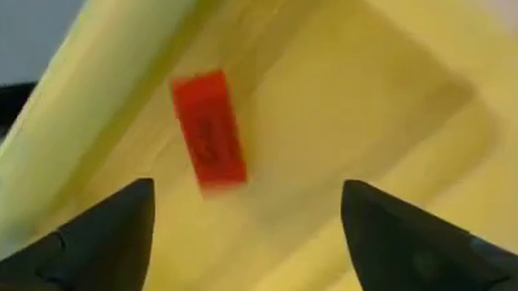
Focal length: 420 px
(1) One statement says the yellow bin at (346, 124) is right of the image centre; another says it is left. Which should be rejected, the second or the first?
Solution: The second.
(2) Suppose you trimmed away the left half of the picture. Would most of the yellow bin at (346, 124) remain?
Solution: Yes.
